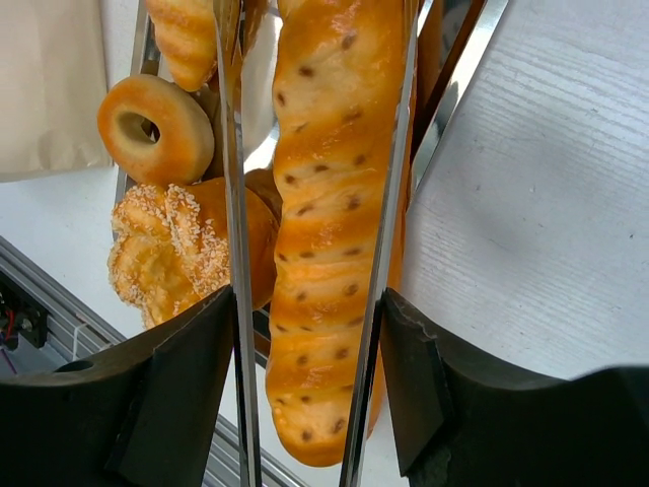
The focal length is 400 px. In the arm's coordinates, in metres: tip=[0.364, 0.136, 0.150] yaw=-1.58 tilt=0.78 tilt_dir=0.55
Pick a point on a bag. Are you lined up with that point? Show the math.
Bag: at (53, 68)
Where the gripper would land, going straight down: (407, 231)
Gap right in the picture ≈ -0.272 m
Gap up in the picture ≈ 0.113 m
Picture right, in the arm's axes = (cos(yaw), sin(yaw)) = (cos(-1.58), sin(-1.58)) = (-0.009, -1.000)
Picture up, in the arm's axes = (-sin(yaw), cos(yaw)) = (1.000, -0.009)
Move = gap right × picture right + gap up × picture up = -0.272 × (-0.009, -1.000) + 0.113 × (1.000, -0.009) = (0.115, 0.271) m
New position = tip + move = (0.364, 0.136) + (0.115, 0.271) = (0.479, 0.407) m
Length of the move = √(0.115² + 0.271²) = 0.294 m
Lined up (within 0.02 m)? 0.294 ≥ 0.02, so no
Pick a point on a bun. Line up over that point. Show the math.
Bun: at (339, 71)
Where the gripper would land, going straight down: (407, 231)
Gap right in the picture ≈ -0.024 m
Gap up in the picture ≈ 0.091 m
Picture right, in the arm's axes = (cos(yaw), sin(yaw)) = (cos(-1.58), sin(-1.58)) = (-0.009, -1.000)
Picture up, in the arm's axes = (-sin(yaw), cos(yaw)) = (1.000, -0.009)
Move = gap right × picture right + gap up × picture up = -0.024 × (-0.009, -1.000) + 0.091 × (1.000, -0.009) = (0.091, 0.023) m
New position = tip + move = (0.364, 0.136) + (0.091, 0.023) = (0.455, 0.159) m
Length of the move = √(0.091² + 0.023²) = 0.094 m
Already lined up (within 0.02 m)? 0.094 ≥ 0.02, so no
